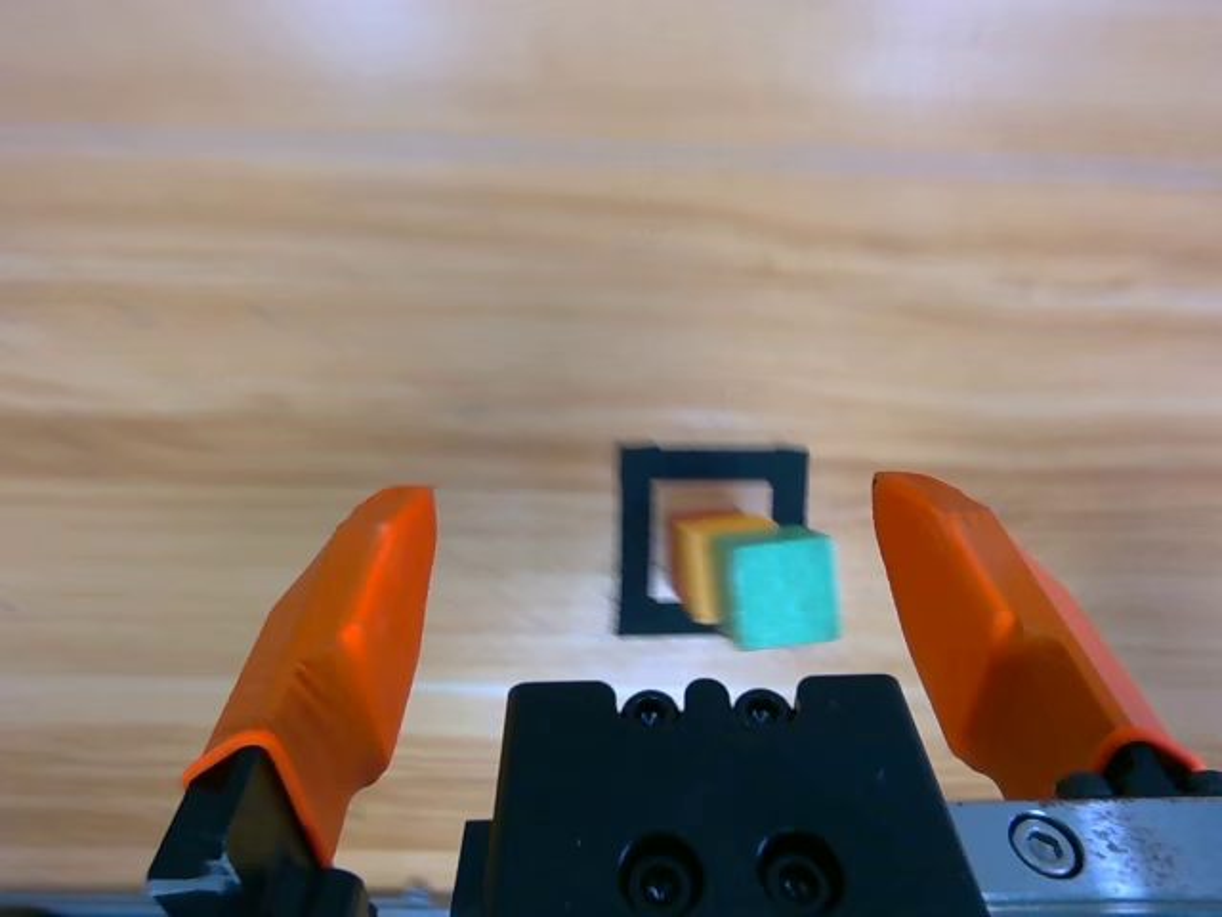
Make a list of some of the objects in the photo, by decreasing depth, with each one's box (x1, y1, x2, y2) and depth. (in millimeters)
- black square frame: [617, 445, 810, 636]; 377 mm
- yellow cube: [668, 512, 777, 625]; 328 mm
- green cube: [712, 525, 840, 650]; 301 mm

